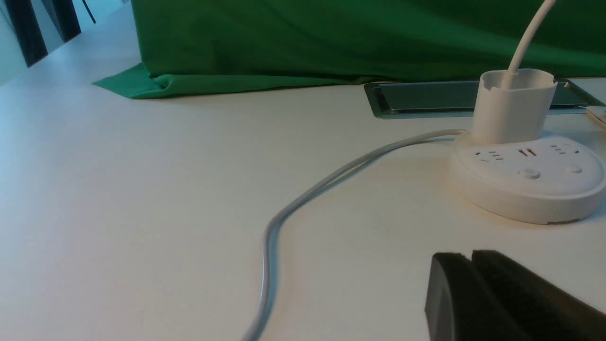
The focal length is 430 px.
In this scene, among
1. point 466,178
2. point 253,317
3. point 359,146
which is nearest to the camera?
point 253,317

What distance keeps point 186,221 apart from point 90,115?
10.43 inches

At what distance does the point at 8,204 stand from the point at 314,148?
288mm

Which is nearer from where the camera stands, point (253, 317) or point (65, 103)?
point (253, 317)

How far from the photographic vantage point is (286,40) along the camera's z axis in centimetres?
55.5

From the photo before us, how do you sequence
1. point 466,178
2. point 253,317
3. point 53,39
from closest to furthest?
point 253,317 → point 466,178 → point 53,39

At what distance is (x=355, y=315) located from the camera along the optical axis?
0.277 metres

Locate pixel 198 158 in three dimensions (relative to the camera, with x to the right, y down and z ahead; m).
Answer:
(-0.110, -0.017, 0.440)

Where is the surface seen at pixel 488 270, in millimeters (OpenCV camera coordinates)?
(44, 23, 104)

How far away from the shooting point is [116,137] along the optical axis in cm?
48.3

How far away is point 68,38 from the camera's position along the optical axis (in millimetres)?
830

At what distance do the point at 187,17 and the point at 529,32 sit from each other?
0.369 m

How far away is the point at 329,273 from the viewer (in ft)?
1.006

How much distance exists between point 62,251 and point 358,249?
22.8 centimetres

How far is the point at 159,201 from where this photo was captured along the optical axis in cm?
38.2

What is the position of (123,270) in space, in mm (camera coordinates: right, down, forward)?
(-133, 69, 314)

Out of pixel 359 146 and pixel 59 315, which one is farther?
pixel 359 146

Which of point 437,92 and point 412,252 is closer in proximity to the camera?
point 412,252

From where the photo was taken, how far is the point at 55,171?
16.84 inches

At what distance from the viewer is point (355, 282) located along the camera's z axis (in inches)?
11.82

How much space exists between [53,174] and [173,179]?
0.400 ft

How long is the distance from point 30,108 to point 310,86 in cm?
36.4

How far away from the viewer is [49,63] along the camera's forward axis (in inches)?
27.21
